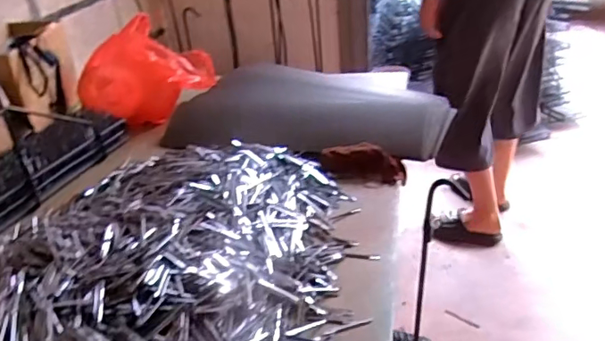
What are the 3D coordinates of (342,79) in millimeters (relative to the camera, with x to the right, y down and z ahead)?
(107, -246, 1409)

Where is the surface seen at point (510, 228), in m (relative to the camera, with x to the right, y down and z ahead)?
(0.641, 0.180, 1.615)

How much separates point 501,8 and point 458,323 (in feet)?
2.707

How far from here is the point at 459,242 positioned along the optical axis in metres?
1.611

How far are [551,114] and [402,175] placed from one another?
1.415 meters

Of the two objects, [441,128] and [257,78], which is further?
[257,78]

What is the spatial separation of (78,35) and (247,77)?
662 millimetres

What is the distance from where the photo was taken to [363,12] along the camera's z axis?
1.965m

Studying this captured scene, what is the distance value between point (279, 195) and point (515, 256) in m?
0.950

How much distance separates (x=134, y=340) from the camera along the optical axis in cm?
61.6

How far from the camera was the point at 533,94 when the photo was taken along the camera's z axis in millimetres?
1557

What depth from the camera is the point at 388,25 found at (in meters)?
2.519

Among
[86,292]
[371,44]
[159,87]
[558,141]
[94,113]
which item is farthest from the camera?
[371,44]

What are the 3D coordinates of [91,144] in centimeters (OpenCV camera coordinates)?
(-46.7, -5.8, 116.0)

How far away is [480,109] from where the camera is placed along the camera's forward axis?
4.747 feet

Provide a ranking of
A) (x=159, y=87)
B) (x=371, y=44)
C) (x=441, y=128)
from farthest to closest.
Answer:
(x=371, y=44), (x=159, y=87), (x=441, y=128)

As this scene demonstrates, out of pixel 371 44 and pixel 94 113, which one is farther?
pixel 371 44

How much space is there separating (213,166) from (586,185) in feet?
4.477

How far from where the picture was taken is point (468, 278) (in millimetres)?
1535

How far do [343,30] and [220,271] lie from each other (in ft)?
4.951

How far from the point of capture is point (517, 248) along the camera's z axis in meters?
1.584

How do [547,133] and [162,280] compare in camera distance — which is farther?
[547,133]

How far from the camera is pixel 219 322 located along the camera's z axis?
67.5 cm
